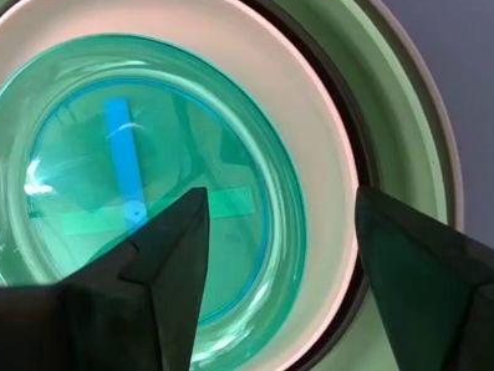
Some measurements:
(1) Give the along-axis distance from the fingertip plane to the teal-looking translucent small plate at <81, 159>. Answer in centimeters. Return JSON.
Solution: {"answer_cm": 7.8}
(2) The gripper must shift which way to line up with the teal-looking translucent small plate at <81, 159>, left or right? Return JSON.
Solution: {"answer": "left"}
